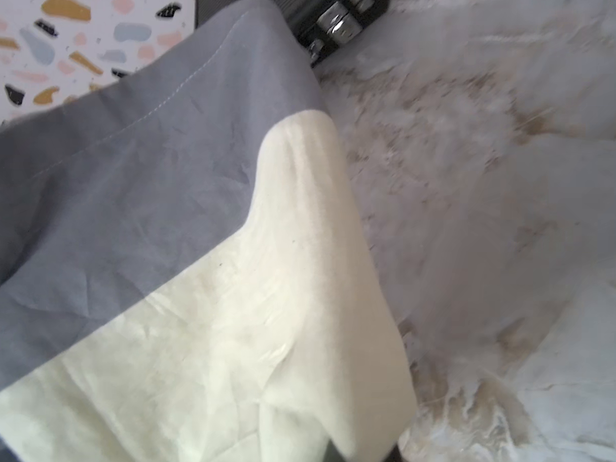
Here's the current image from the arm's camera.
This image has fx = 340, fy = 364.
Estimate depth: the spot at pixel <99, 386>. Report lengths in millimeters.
The camera is 161mm from the spot at pixel <99, 386>.
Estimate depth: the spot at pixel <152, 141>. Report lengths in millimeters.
The camera is 164mm from the spot at pixel <152, 141>.
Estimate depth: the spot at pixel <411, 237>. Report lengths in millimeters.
The camera is 290mm from the spot at pixel <411, 237>.
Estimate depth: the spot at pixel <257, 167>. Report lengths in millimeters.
The camera is 135mm from the spot at pixel <257, 167>.
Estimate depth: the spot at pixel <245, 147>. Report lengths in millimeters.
The camera is 141mm from the spot at pixel <245, 147>.
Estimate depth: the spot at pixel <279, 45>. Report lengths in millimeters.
The camera is 144mm from the spot at pixel <279, 45>.
